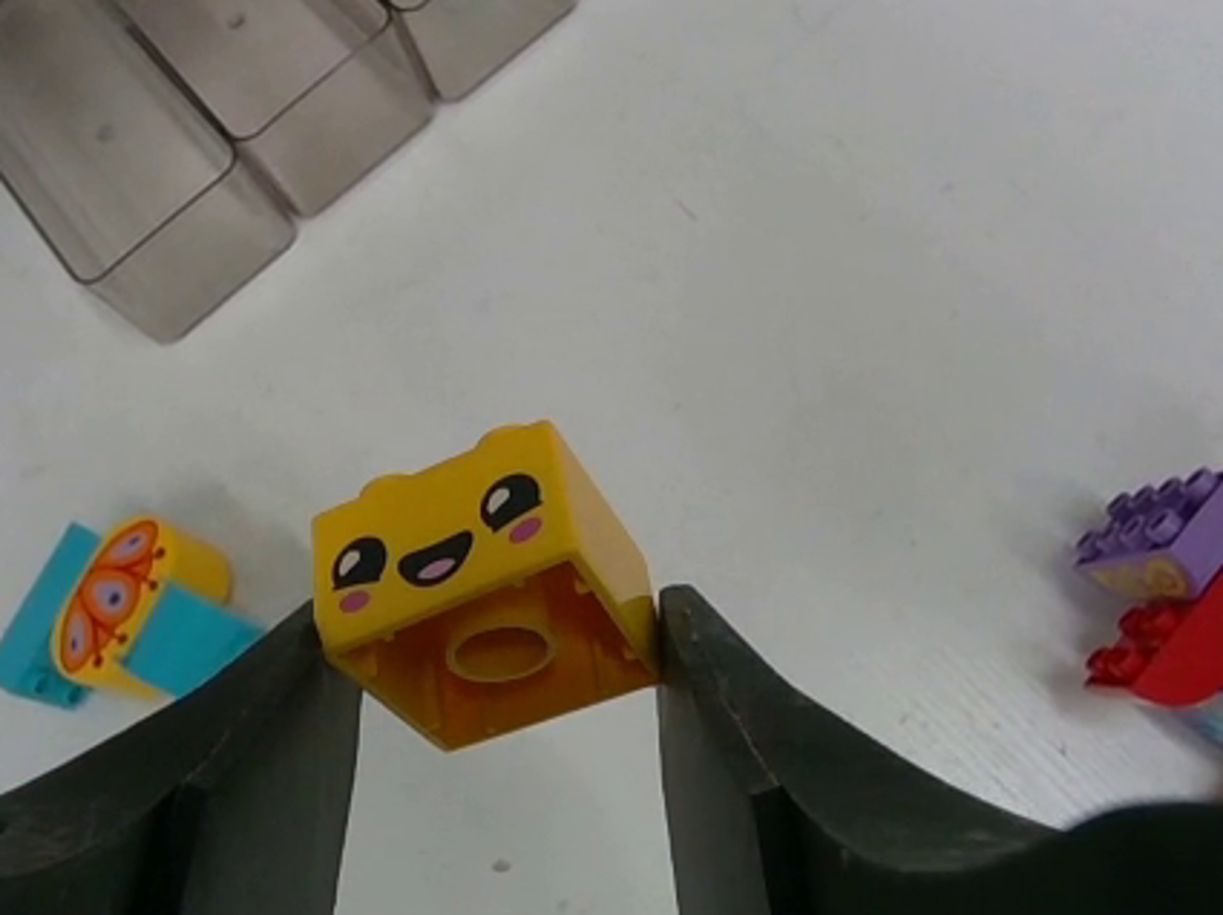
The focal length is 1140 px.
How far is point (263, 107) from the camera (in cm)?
50.0
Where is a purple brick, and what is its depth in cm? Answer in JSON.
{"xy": [1166, 536], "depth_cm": 31.0}
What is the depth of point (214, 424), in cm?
45.8
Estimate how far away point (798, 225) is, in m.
0.434
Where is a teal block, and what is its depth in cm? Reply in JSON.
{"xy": [194, 637], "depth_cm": 37.1}
